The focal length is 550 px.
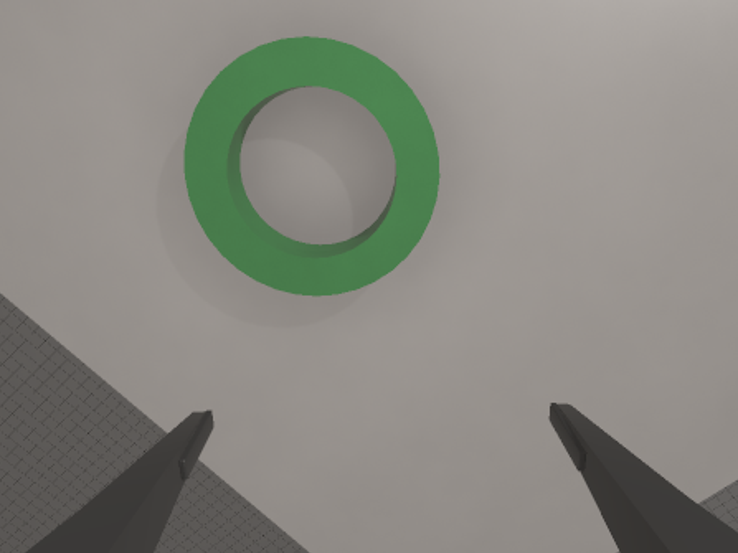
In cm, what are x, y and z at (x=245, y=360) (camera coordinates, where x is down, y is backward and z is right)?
(4.7, -30.6, -6.8)

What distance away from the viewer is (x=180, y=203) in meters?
0.279

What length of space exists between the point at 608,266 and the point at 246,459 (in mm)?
230

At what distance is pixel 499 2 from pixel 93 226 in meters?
0.223

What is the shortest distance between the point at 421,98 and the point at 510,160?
52mm

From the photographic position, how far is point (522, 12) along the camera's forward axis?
0.247 meters

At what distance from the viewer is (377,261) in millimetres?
260

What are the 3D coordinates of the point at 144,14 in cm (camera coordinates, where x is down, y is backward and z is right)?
(-11.7, -25.2, -10.0)

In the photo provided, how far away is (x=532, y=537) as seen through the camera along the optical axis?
0.340 m

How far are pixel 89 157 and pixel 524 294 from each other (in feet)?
0.748

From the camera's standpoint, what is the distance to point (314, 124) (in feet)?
0.869

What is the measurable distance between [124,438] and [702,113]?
1264 mm

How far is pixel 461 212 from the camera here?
27.6 centimetres

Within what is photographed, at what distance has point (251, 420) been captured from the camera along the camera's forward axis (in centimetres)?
31.8

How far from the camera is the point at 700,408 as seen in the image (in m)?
0.308

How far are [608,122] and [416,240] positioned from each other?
106 millimetres

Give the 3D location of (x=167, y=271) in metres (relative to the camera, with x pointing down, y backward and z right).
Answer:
(-0.003, -0.290, -0.105)

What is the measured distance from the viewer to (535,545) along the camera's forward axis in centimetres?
34.2
